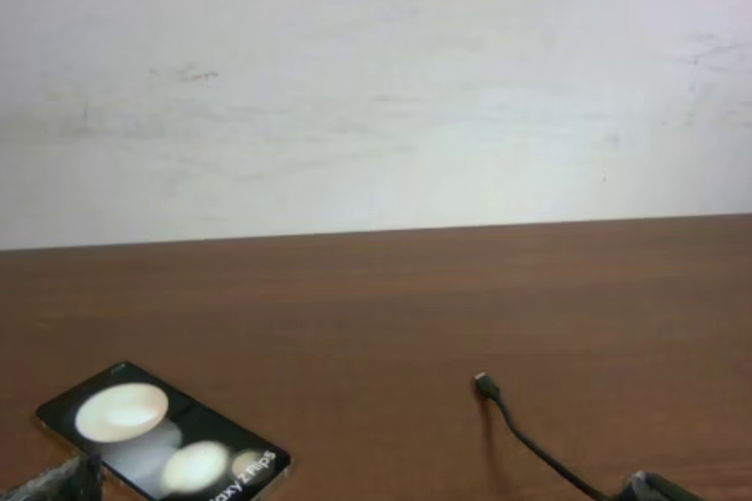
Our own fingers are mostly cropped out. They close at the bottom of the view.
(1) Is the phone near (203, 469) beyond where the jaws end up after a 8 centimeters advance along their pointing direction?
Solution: Yes.
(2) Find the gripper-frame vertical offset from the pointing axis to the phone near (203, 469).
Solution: Down 15.3 centimeters.
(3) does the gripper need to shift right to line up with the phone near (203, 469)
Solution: No.
